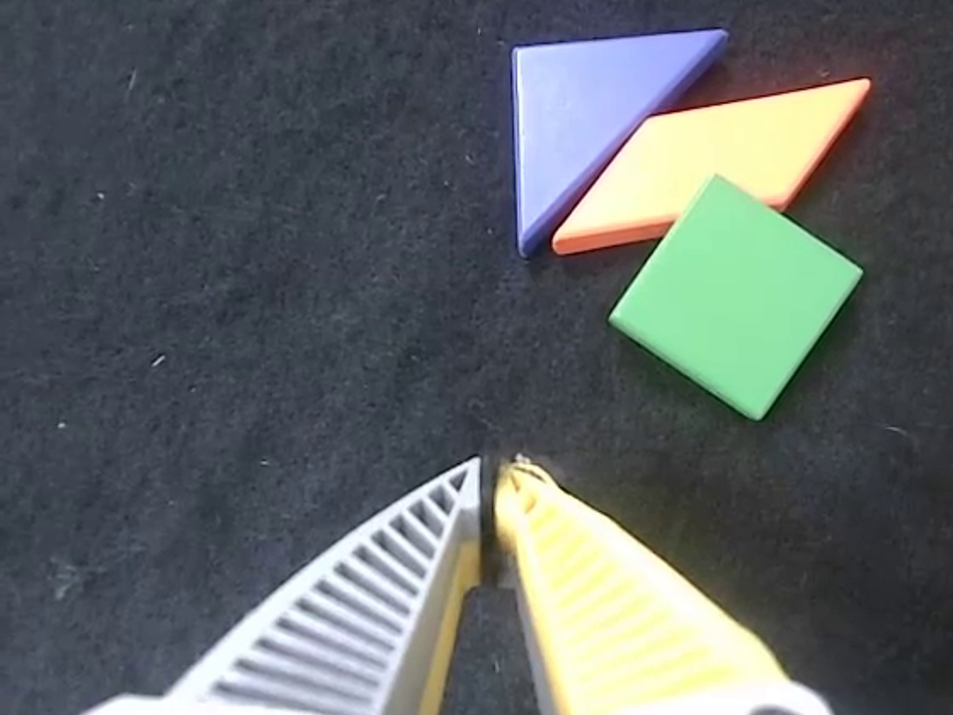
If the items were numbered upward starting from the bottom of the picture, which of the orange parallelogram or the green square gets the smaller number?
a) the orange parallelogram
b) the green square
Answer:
b
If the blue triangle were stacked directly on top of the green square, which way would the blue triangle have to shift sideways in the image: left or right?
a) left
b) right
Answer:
b
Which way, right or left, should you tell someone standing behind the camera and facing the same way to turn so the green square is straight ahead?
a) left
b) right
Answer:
b
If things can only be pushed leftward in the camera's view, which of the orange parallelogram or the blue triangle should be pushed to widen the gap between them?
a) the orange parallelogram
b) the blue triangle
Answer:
b
